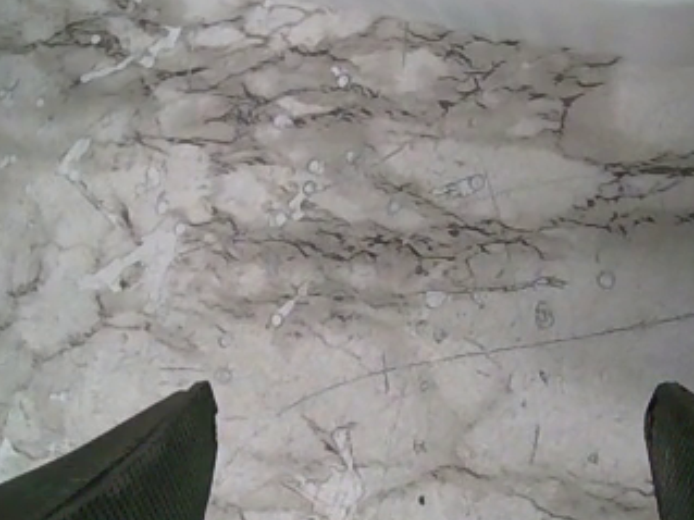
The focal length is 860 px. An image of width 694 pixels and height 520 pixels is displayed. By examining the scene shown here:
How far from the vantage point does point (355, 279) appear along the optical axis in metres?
0.29

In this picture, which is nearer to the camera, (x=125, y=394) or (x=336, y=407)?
(x=336, y=407)

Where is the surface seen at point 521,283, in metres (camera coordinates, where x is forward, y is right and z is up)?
(0.266, 0.055, -0.008)

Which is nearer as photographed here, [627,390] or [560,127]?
[627,390]

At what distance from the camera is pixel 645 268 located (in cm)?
25.1

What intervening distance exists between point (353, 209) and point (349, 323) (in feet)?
0.13

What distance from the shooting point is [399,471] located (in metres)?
0.27

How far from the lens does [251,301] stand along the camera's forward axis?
303 millimetres

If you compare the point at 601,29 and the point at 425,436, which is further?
the point at 425,436

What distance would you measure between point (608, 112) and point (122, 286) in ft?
0.60

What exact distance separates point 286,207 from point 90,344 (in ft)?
0.30

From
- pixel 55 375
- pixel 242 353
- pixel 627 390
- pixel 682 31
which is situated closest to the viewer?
pixel 682 31

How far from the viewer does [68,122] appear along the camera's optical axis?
0.35 metres

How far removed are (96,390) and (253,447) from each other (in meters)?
0.07

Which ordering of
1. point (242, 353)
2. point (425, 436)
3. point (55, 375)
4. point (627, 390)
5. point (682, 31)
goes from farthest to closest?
point (55, 375)
point (242, 353)
point (425, 436)
point (627, 390)
point (682, 31)

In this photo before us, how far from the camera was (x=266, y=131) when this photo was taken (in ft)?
1.04

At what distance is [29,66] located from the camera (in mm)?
368

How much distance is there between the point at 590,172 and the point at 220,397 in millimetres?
146

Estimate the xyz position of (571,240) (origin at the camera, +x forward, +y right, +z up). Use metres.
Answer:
(0.262, 0.070, 0.006)

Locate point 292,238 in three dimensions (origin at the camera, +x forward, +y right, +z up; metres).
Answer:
(0.302, -0.018, 0.007)

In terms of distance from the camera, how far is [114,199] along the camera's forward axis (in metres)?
0.34

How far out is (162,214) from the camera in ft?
1.07
